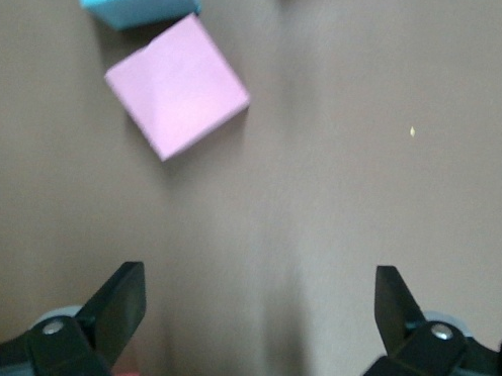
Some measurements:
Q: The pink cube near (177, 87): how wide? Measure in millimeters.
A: ~63 millimeters.
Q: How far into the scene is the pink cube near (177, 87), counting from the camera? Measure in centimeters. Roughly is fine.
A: ~22 centimeters.
